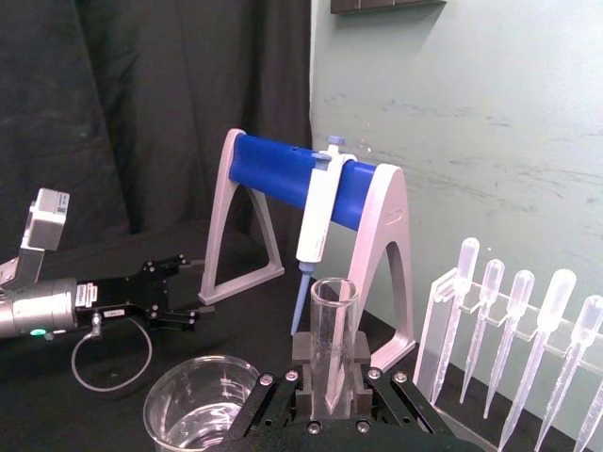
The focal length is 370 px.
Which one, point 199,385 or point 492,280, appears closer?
point 492,280

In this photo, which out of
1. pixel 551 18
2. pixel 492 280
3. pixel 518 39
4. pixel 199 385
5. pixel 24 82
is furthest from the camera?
pixel 24 82

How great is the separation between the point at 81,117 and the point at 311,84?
550mm

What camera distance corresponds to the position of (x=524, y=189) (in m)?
0.648

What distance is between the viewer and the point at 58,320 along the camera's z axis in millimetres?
395

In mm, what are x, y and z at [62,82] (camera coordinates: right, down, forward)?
(-437, -265, 674)

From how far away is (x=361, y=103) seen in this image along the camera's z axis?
34.36 inches

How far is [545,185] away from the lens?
62.2 centimetres

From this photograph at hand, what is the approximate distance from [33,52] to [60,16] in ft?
0.256

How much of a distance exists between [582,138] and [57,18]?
886 millimetres

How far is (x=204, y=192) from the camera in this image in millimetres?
943

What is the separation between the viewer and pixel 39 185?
2.354 feet

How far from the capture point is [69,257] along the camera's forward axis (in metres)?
0.754

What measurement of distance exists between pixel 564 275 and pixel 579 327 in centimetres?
4.0

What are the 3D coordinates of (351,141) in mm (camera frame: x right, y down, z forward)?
(128, -213, 929)

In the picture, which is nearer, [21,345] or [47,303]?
[47,303]

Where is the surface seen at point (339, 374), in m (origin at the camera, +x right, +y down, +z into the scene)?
(0.015, 0.056, 0.140)

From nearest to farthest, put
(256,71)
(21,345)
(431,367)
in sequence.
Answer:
(431,367) < (21,345) < (256,71)

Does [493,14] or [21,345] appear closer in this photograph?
[21,345]

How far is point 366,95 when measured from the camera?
2.811 feet

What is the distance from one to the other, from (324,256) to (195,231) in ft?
1.419

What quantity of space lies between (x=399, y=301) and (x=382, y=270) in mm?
504

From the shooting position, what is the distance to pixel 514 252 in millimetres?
692
